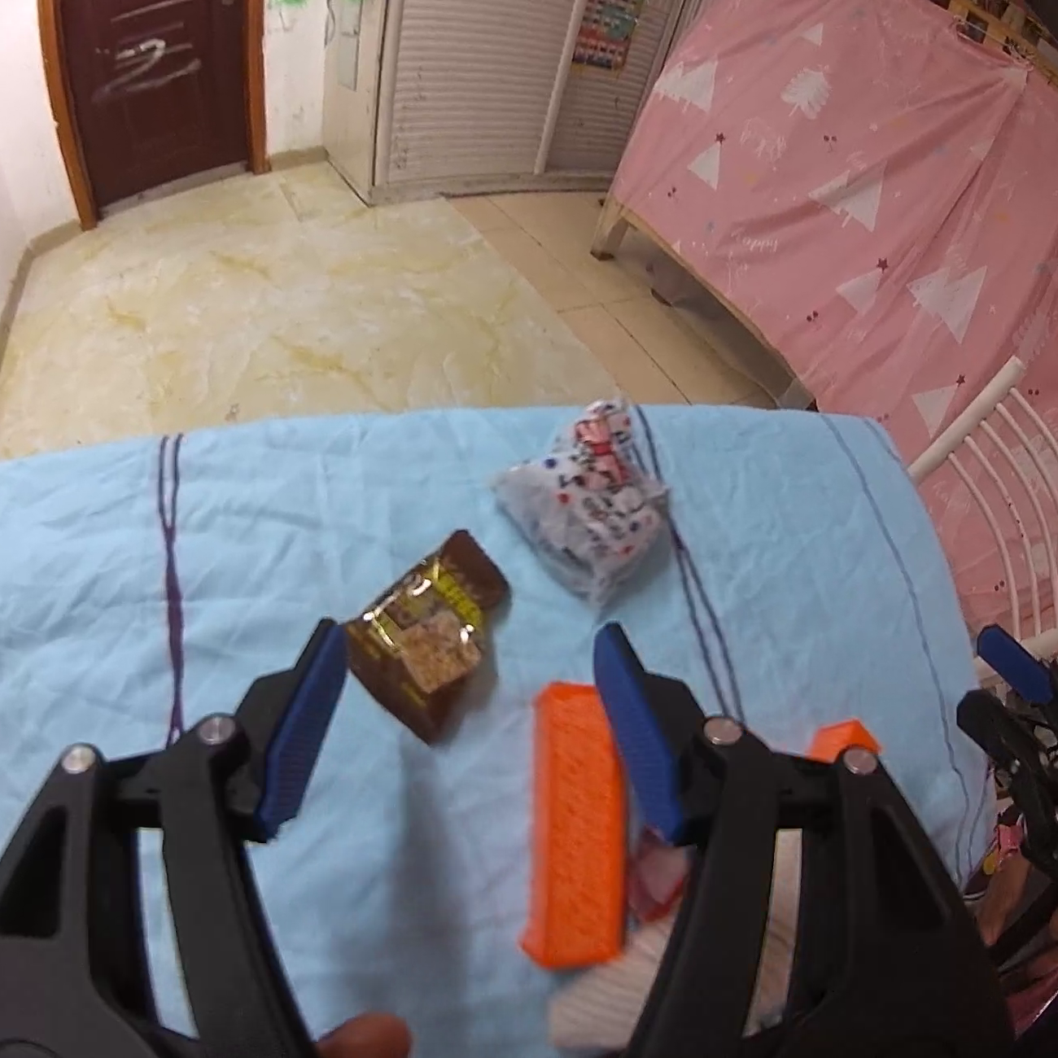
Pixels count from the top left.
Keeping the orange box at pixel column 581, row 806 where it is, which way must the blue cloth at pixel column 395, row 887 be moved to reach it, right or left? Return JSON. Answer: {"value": "right"}
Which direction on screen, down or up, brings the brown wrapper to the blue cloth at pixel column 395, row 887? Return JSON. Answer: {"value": "down"}
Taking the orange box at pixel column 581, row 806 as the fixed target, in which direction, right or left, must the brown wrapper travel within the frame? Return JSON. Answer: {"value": "right"}
